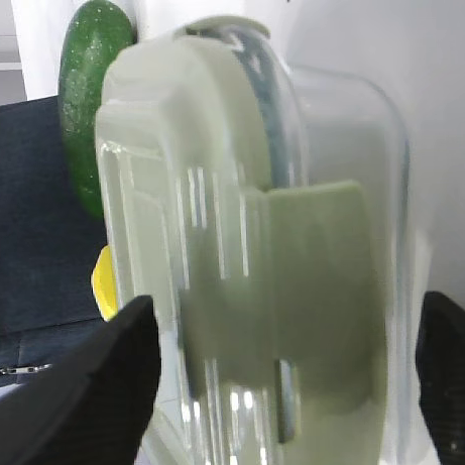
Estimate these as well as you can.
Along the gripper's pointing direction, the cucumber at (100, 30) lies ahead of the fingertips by 20.5cm.
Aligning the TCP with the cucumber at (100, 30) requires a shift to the left.
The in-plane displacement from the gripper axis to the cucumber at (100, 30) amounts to 10.0cm to the left and 5.6cm up.
